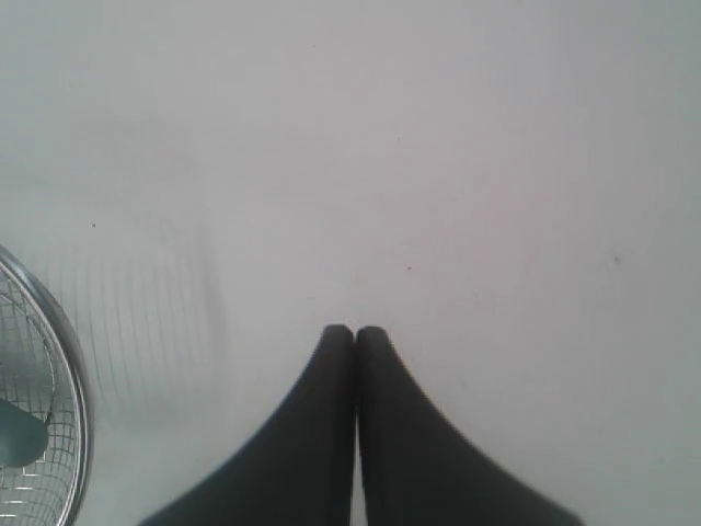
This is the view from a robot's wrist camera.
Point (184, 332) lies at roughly 28.1 cm from the camera.
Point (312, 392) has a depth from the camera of 9.2 cm.
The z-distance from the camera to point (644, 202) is 27.2 cm.
